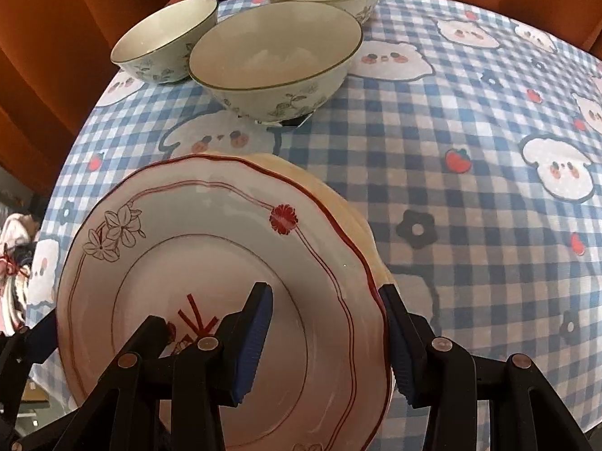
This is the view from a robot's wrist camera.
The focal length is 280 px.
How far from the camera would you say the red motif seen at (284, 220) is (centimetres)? 11.4
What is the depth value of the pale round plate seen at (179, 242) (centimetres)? 13.0
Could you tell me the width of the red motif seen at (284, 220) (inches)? 0.5
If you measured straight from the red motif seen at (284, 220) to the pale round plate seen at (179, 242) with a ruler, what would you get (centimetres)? 6.2
